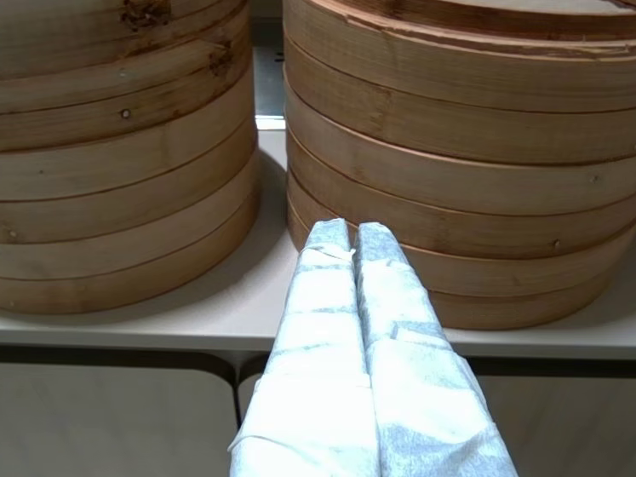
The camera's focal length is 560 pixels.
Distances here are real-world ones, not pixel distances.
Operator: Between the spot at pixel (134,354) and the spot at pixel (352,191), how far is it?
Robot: 0.179m
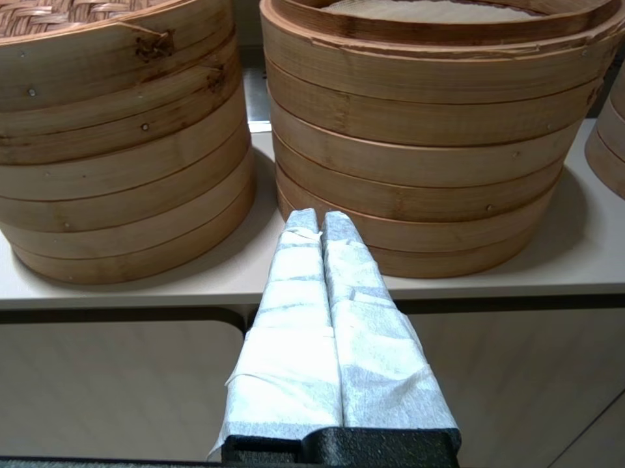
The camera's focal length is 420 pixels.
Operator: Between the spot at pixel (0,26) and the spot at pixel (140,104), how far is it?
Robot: 0.094m
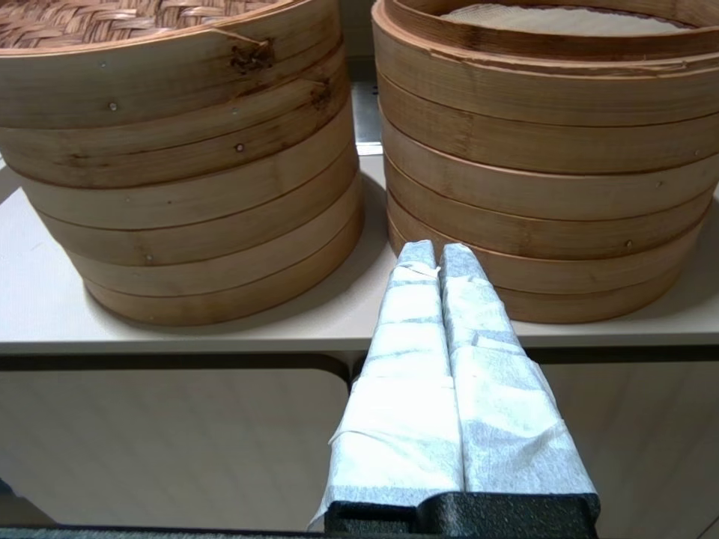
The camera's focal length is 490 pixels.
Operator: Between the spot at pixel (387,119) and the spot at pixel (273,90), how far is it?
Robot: 0.083m
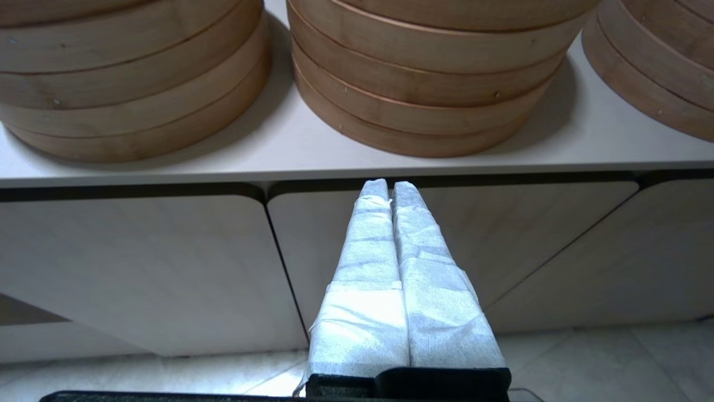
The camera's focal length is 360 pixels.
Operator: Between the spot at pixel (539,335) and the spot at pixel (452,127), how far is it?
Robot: 0.993m
